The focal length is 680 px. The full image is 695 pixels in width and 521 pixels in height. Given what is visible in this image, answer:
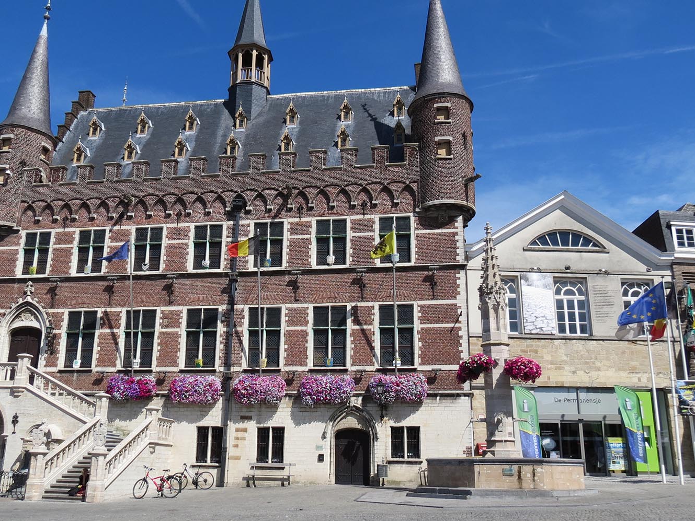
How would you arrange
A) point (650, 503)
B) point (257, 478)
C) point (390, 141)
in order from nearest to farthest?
1. point (650, 503)
2. point (257, 478)
3. point (390, 141)

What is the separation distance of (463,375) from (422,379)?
4537 mm

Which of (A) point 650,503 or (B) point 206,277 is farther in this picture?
(B) point 206,277

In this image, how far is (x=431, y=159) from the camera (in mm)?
27365

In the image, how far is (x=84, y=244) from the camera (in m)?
28.7

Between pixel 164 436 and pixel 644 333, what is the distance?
20.5 meters

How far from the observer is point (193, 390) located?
83.1ft

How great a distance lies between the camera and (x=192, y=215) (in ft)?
93.4

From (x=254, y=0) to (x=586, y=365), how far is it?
2379 centimetres

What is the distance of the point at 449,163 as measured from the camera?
2713 centimetres

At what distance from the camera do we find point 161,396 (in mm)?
26113

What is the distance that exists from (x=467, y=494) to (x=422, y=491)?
183 cm

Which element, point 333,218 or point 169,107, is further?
point 169,107

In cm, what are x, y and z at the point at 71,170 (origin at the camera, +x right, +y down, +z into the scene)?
(-1248, -407, 3050)

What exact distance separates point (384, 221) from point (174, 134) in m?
11.4

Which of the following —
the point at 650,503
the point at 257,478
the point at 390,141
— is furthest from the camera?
the point at 390,141

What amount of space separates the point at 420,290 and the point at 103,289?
12.9 meters

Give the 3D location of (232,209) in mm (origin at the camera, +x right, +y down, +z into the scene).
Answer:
(-4730, -2116, 28013)

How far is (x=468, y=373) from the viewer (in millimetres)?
19914

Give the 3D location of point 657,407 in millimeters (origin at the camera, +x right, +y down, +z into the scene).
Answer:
(11833, 5642, 26348)

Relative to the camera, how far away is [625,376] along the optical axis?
29.9m

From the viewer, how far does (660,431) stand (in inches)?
1083

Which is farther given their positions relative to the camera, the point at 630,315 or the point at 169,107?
the point at 169,107
